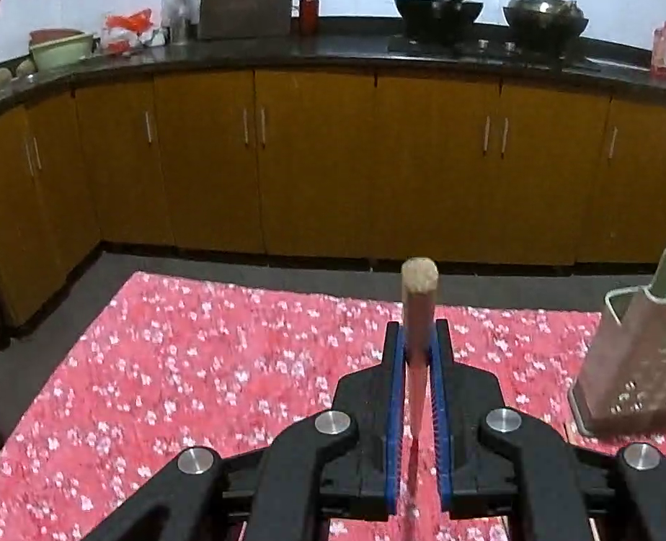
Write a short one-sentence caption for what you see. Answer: A gripper holds a slim wooden stick above a flowery pink tablecloth in a kitchen.
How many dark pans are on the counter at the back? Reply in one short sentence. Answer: There are two dark pans on the back counter.
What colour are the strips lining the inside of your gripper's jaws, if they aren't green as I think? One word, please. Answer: Blue.
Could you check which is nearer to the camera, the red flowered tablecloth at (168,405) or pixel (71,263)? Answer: It's the red flowered tablecloth at (168,405).
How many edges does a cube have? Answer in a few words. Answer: It has twelve edges.
